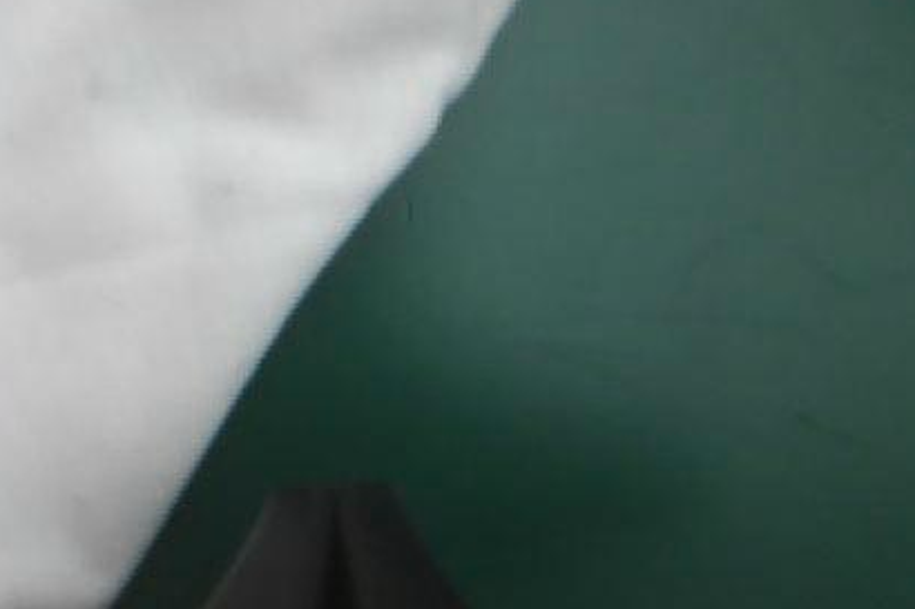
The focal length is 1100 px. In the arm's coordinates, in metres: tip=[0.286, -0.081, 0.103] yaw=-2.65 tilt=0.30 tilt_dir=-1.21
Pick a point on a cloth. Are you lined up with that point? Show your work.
Cloth: at (18, 92)
Going straight down, the gripper lands at: (330, 503)
Offset right in the image ~ -0.036 m
Offset up in the image ~ 0.053 m
Image right, in the arm's axes = (cos(yaw), sin(yaw)) = (cos(-2.65), sin(-2.65)) = (-0.882, -0.472)
Image up, in the arm's axes = (-sin(yaw), cos(yaw)) = (0.472, -0.882)
Move = offset right * image right + offset up * image up = -0.036 * (-0.882, -0.472) + 0.053 * (0.472, -0.882) = (0.057, -0.030) m
Target = tip + move = (0.286, -0.081) + (0.057, -0.030) = (0.343, -0.111) m
Length of the move = sqrt(0.057**2 + (-0.030)**2) = 0.064 m
Lined up (within 0.02 m)? 0.064 >= 0.02, so no
